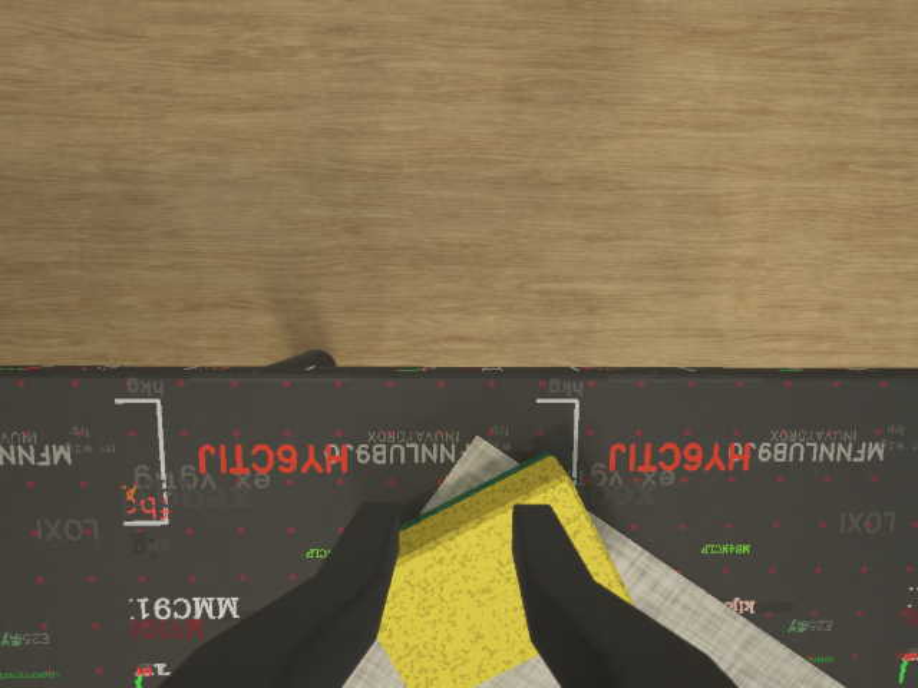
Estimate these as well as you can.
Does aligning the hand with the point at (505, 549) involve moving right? yes
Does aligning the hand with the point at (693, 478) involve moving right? yes
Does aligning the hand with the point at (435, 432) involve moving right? no
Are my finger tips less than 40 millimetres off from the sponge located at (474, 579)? no
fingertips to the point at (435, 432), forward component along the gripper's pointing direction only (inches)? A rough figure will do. 4
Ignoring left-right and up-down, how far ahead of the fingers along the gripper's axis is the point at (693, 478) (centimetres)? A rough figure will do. 11
